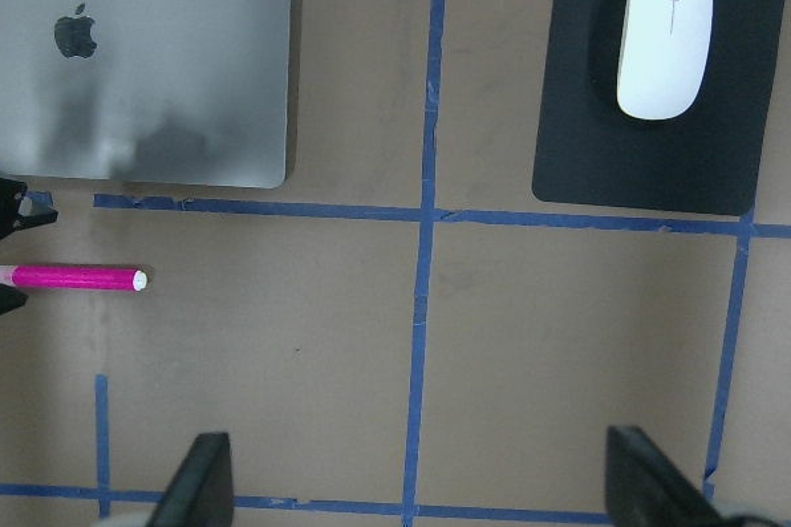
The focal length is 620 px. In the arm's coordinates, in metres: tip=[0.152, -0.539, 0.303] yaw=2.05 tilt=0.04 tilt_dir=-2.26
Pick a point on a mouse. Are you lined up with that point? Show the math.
Mouse: pixel (665, 41)
Spot straight below the gripper: (392, 266)
Offset right in the picture ~ 0.188 m
Offset up in the picture ~ 0.156 m
Picture right, in the arm's axes = (cos(yaw), sin(yaw)) = (cos(2.05), sin(2.05)) = (-0.461, 0.887)
Picture up, in the arm's axes = (-sin(yaw), cos(yaw)) = (-0.887, -0.461)
Move = offset right * picture right + offset up * picture up = 0.188 * (-0.461, 0.887) + 0.156 * (-0.887, -0.461) = (-0.225, 0.095) m
Target = tip + move = (0.152, -0.539) + (-0.225, 0.095) = (-0.073, -0.444) m
Length of the move = sqrt((-0.225)**2 + 0.095**2) = 0.244 m
Lined up (within 0.02 m)? 0.244 >= 0.02, so no
